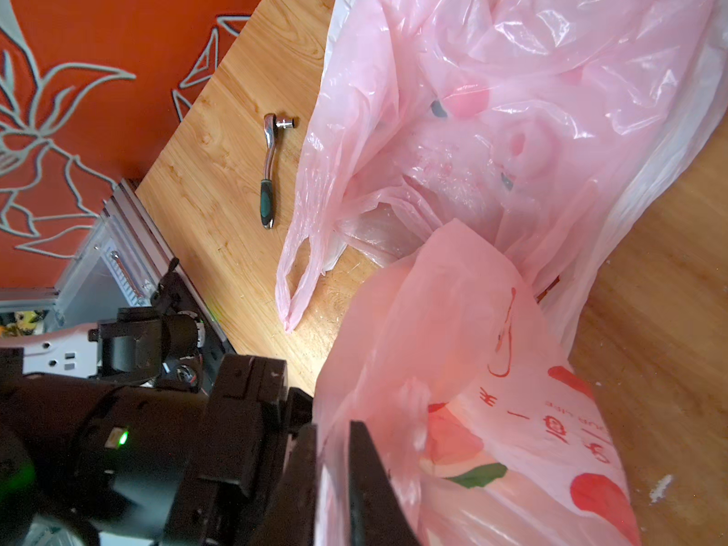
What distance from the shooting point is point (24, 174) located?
417mm

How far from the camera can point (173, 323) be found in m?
0.40

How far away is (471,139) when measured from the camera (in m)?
0.35

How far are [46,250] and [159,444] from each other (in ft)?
2.12

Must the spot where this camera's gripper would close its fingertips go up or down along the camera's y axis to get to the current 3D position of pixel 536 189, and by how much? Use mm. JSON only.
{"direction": "up", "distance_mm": 126}

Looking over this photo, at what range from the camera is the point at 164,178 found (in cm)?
50.0

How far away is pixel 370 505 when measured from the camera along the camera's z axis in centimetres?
6.6

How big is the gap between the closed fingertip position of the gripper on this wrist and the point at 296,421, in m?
0.06

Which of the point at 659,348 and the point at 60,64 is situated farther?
the point at 60,64

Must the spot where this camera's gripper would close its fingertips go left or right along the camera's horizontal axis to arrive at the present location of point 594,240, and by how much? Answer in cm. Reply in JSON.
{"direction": "right", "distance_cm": 21.9}

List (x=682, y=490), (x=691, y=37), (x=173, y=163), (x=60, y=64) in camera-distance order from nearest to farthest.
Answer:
(x=691, y=37) < (x=682, y=490) < (x=60, y=64) < (x=173, y=163)

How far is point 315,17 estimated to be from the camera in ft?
1.40

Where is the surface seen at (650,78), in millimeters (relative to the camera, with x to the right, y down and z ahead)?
(242, -155, 283)

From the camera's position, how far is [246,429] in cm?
11.9

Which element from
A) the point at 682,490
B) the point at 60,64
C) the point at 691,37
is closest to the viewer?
the point at 691,37

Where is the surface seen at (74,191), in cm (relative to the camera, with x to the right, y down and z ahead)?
(-51.0, -13.3, 48.5)

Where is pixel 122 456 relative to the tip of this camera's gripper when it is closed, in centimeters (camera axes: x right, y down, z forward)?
(-9.5, 2.5, 2.6)

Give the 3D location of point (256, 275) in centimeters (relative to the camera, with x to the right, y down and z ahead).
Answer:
(-16.1, 0.2, 43.9)

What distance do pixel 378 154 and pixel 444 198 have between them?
0.09m

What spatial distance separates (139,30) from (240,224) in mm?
297

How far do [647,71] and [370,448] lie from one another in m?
0.37

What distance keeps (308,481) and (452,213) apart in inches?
12.92

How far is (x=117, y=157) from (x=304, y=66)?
37.2 cm

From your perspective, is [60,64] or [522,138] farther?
[60,64]

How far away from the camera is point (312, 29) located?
0.43m

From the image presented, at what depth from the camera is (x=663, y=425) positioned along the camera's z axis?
310 mm

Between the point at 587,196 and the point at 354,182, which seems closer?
the point at 587,196
